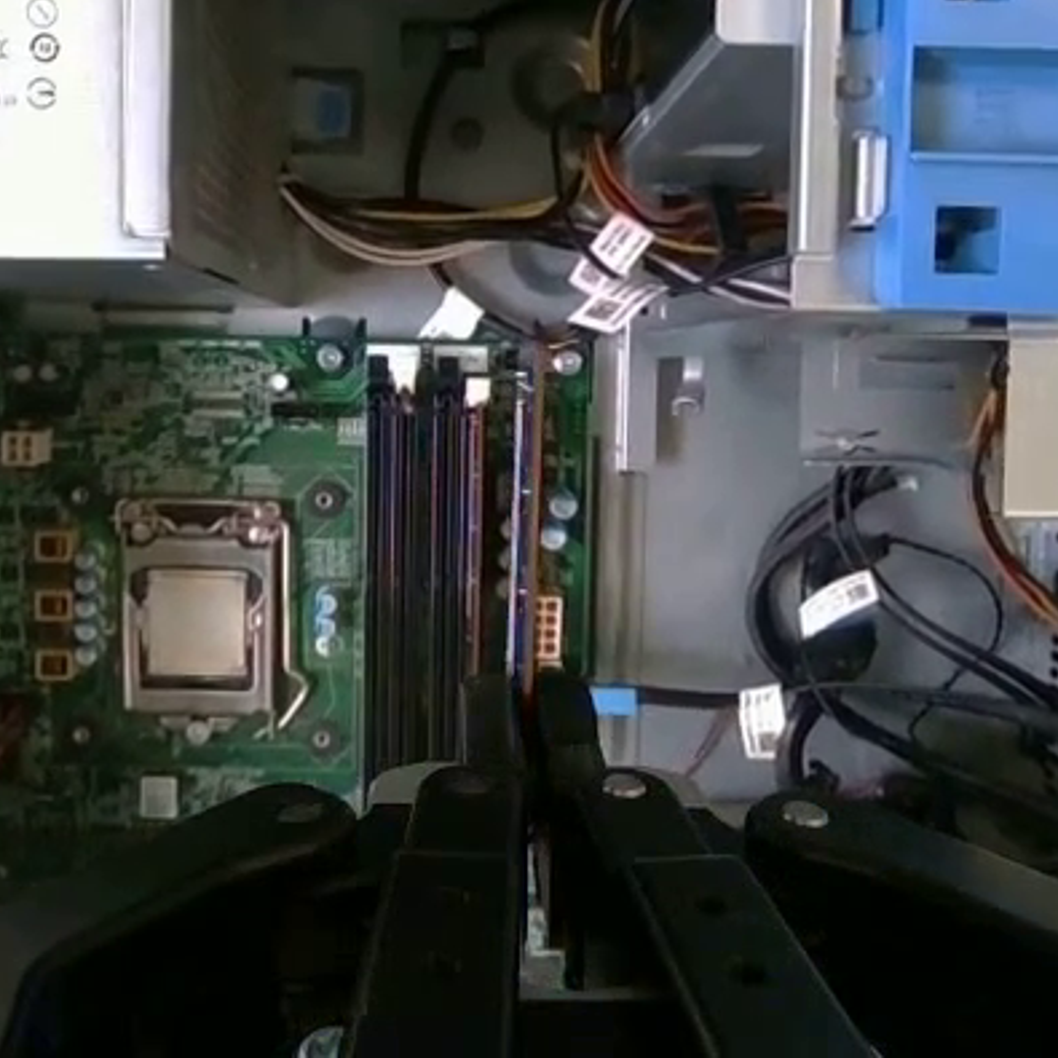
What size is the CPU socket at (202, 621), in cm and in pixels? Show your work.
True size ≈ 6.5 cm
Edges: (202, 502), (202, 713)
Size in the image = 713 − 502 = 211 px
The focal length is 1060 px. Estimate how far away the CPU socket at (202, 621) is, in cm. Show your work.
Depth = focal length × true size ÷ size in the image = 1060 × 6.5 ÷ 211 = 32.7 cm
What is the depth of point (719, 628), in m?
0.347
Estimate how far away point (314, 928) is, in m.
0.106
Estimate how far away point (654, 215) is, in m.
0.300
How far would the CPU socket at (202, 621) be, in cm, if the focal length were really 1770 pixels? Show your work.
Depth = focal length × true size ÷ size in the image = 1770 × 6.5 ÷ 211 = 54.5 cm
